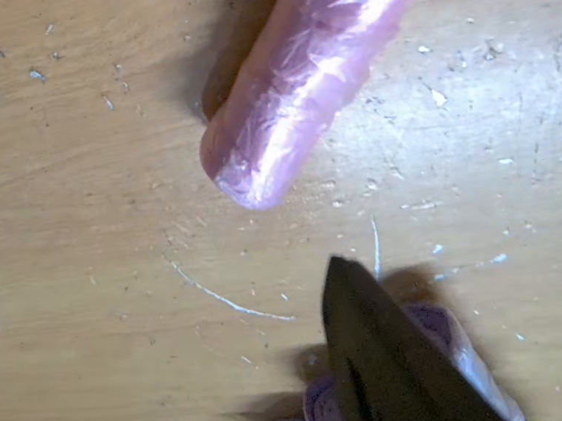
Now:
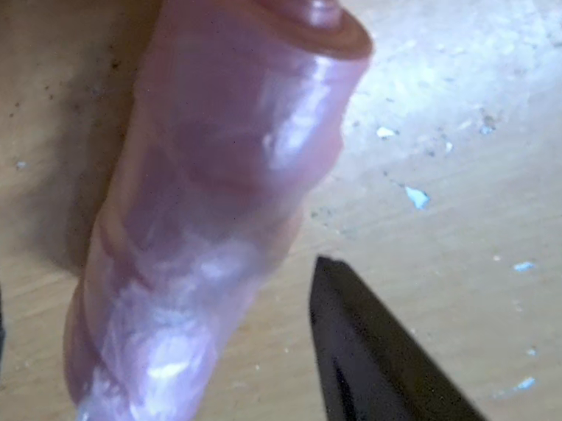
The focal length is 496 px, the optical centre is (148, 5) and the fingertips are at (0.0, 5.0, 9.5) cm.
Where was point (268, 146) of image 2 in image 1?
[365, 10]
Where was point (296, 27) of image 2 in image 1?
out of view
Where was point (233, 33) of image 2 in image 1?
out of view
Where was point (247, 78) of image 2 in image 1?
out of view
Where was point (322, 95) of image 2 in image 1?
out of view
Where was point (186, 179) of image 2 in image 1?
[314, 27]
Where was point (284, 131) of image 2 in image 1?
[375, 3]
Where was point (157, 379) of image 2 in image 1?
[270, 156]
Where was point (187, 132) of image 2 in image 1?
[318, 1]
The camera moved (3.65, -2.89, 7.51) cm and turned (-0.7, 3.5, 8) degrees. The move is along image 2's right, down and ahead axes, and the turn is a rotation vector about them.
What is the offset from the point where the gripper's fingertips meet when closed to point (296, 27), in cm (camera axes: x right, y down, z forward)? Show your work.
In image 1: out of view, so can't triangulate
Estimated depth: about 8.0 cm
Right of the camera = (x - centre x) * depth / focal length = (296 - 148) * 8.0 / 496 = 2.4 cm
Down from the camera = (y - centre y) * depth / focal length = (27 - 5) * 8.0 / 496 = 0.4 cm
Offset = (right, down, depth) - fingertips = (2.4, 0.4, 8.0) - (0.0, 5.0, 9.5) = (2.4, -4.6, -1.5) cm
Between the fingers? no
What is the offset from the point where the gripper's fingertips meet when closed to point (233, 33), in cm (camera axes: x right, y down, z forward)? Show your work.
In image 1: out of view, so can't triangulate
Estimated depth: about 8.0 cm
Right of the camera = (x - centre x) * depth / focal length = (233 - 148) * 8.0 / 496 = 1.4 cm
Down from the camera = (y - centre y) * depth / focal length = (33 - 5) * 8.0 / 496 = 0.5 cm
Offset = (right, down, depth) - fingertips = (1.4, 0.5, 8.0) - (0.0, 5.0, 9.5) = (1.4, -4.5, -1.5) cm
Between the fingers? no
